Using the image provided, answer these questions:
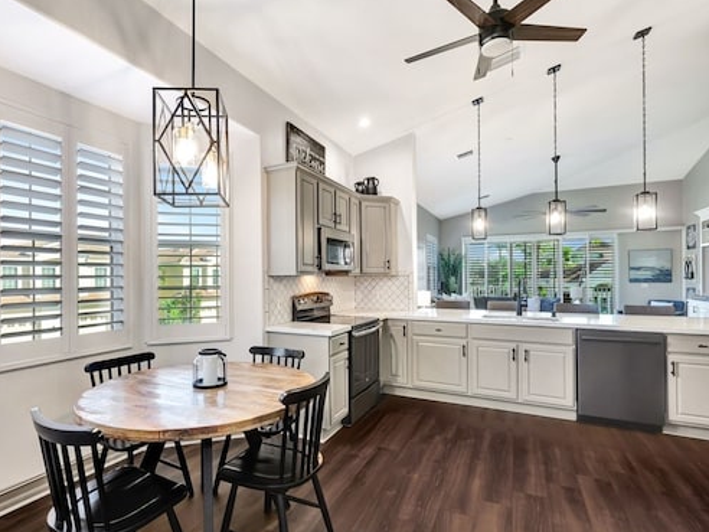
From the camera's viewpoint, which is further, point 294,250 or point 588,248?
point 588,248

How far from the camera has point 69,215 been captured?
254cm

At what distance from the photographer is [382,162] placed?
5323 mm

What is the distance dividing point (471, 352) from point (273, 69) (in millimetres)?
3170

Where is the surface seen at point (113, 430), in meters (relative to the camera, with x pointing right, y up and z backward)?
(-0.94, -0.64, -1.50)

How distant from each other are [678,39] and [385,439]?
4.59 metres

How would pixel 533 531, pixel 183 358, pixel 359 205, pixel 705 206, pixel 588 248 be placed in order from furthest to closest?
1. pixel 588 248
2. pixel 705 206
3. pixel 359 205
4. pixel 183 358
5. pixel 533 531

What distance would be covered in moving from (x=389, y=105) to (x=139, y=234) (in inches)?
108

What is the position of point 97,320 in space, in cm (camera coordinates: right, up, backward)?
(-179, -38, -268)

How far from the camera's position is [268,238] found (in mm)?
3575

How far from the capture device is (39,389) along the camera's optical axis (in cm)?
235

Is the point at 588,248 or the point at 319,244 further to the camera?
the point at 588,248

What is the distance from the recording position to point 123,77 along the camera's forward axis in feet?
8.01

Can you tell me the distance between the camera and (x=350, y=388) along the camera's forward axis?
361cm

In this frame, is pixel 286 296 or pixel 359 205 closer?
pixel 286 296

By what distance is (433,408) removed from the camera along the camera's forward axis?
4.13 metres

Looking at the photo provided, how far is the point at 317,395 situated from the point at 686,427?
3.44 m

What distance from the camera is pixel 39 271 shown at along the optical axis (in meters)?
2.35

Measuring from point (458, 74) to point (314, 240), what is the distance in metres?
2.01

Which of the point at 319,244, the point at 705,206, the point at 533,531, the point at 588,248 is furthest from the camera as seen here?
the point at 588,248

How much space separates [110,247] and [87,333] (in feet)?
2.05

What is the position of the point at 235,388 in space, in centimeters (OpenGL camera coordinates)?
(-62, -63, -204)

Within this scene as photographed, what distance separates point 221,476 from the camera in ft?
6.09
